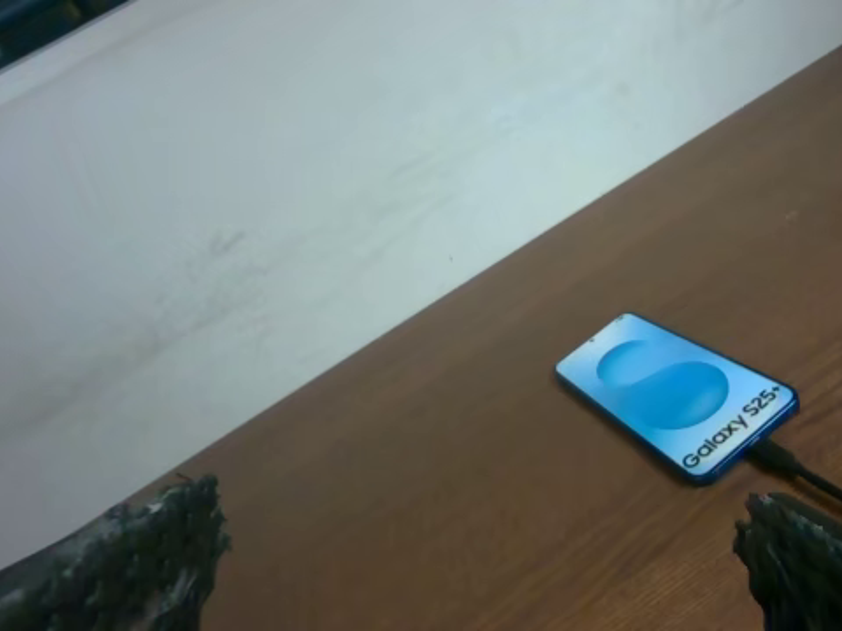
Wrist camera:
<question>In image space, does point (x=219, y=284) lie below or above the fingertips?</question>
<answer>Above</answer>
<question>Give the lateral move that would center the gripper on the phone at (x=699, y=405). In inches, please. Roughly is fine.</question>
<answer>Right: 5 in</answer>
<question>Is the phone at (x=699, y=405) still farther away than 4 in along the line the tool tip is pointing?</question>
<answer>Yes</answer>
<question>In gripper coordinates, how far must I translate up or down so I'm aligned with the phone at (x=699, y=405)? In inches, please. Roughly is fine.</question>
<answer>Down: 5 in</answer>
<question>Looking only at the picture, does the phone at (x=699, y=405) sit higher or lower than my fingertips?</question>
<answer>Higher</answer>
